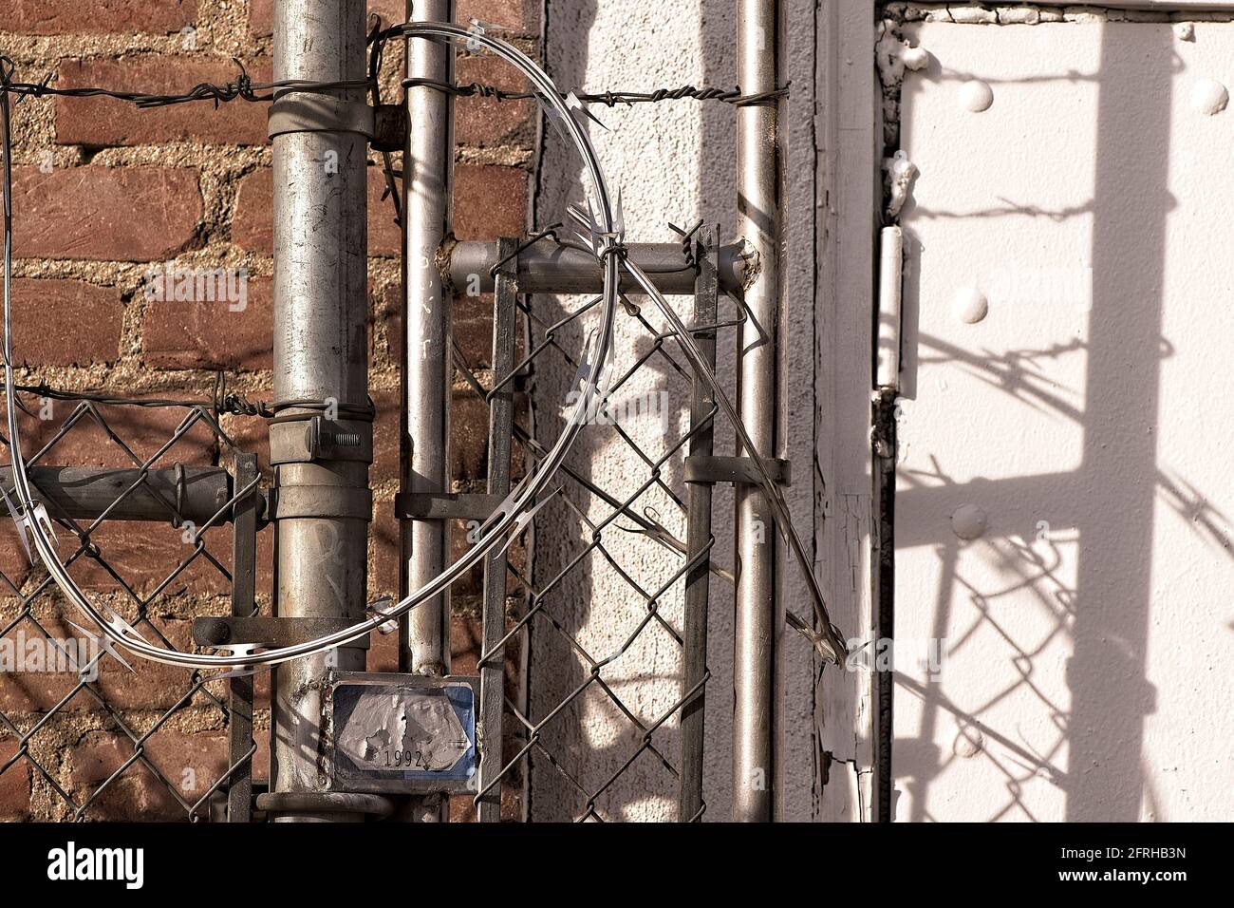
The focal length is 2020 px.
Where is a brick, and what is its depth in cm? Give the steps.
Position in the image: (155, 119)
Edges: (56, 102), (263, 104)
Size in the image = √((263 − 56)² + (104 − 102)²) = 207 px
Actual size ≈ 14.7 cm
Depth = focal length × actual size ÷ size in the image = 2020 × 14.7 ÷ 207 = 143.4 cm
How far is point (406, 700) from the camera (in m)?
1.231
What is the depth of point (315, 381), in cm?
123.6
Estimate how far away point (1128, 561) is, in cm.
143.5
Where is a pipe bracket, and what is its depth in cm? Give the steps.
Position in the image: (340, 119)
Edges: (270, 111), (406, 126)
Size in the image = √((406 − 270)² + (126 − 111)²) = 137 px
Actual size ≈ 8.5 cm
Depth = focal length × actual size ÷ size in the image = 2020 × 8.5 ÷ 137 = 125.3 cm
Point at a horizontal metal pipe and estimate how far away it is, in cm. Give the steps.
Position in the image: (588, 271)
Edges: (444, 268), (756, 268)
Size in the image = 756 − 444 = 312 px
Actual size ≈ 19.7 cm
Depth = focal length × actual size ÷ size in the image = 2020 × 19.7 ÷ 312 = 127.5 cm
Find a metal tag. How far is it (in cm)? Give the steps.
Position in the image: (402, 732)
Edges: (332, 730), (476, 736)
Size in the image = √((476 − 332)² + (736 − 730)²) = 144 px
Actual size ≈ 8.7 cm
Depth = focal length × actual size ÷ size in the image = 2020 × 8.7 ÷ 144 = 122.0 cm
